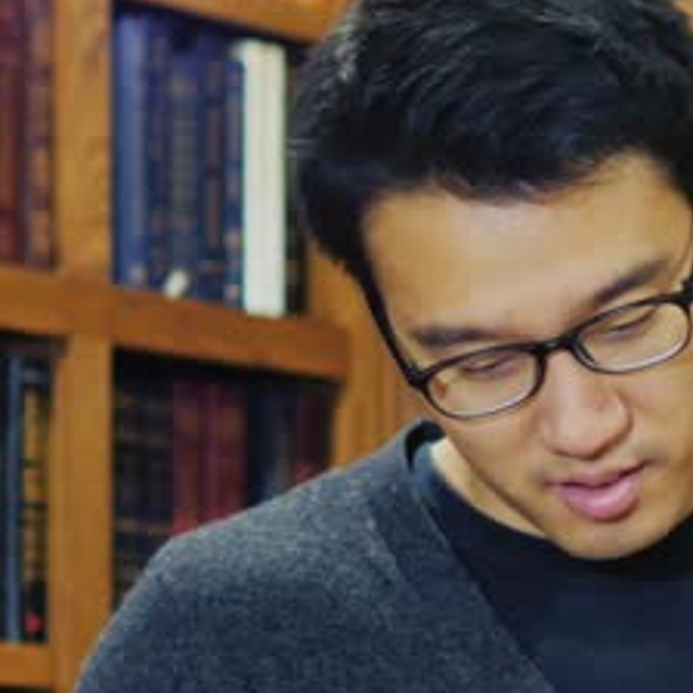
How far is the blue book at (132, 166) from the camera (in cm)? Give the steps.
Edges: (131, 12), (129, 285)
Real size ~ 27.5 cm
Size in pixels = sqrt((131 - 129)**2 + (285 - 12)**2) = 273 px
Focal length ~ 2650 px
Depth = focal length * real size / size in pixels = 2650 * 27.5 / 273 = 266.9 cm
